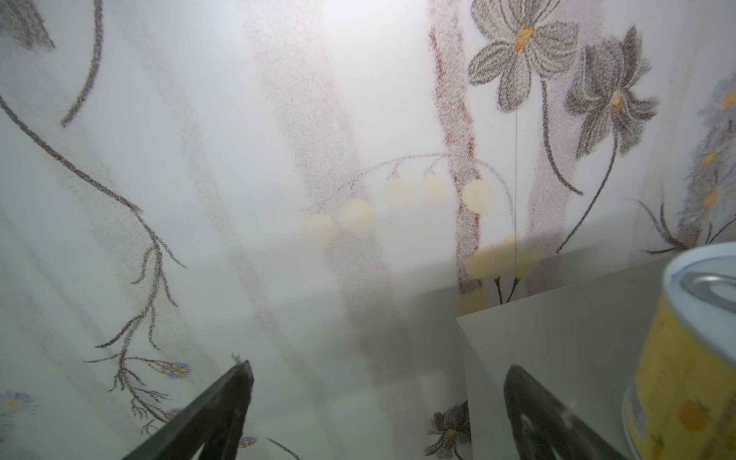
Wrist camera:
(1) Straight-line distance, gripper fingertips to the yellow can?
(A) 3.9 cm
(B) 9.4 cm
(C) 6.1 cm
(D) 14.6 cm
Solution: B
